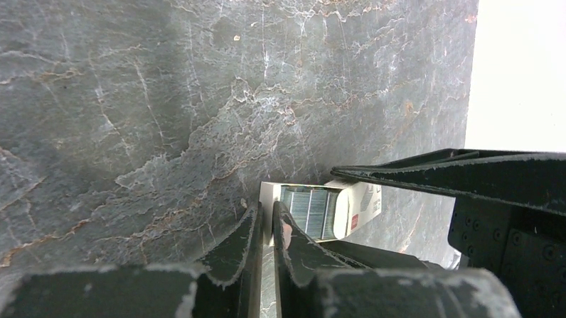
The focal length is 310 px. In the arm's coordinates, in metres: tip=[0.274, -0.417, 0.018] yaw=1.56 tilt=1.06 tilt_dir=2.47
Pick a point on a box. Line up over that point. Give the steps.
Box: pixel (358, 200)
Where the gripper would land: (256, 207)
Gap right in the picture ≈ 0.065 m
Gap up in the picture ≈ -0.004 m
Picture right, in the arm's axes = (cos(yaw), sin(yaw)) = (cos(1.56), sin(1.56)) = (0.011, 1.000)
Picture up, in the arm's axes = (-sin(yaw), cos(yaw)) = (-1.000, 0.011)
Move = gap right × picture right + gap up × picture up = 0.065 × (0.011, 1.000) + (-0.004) × (-1.000, 0.011) = (0.005, 0.065) m
New position = tip + move = (0.274, -0.417) + (0.005, 0.065) = (0.279, -0.352) m
Length of the move = √(0.005² + 0.065²) = 0.065 m
Lined up before moving (within 0.02 m)? 0.065 ≥ 0.02, so no
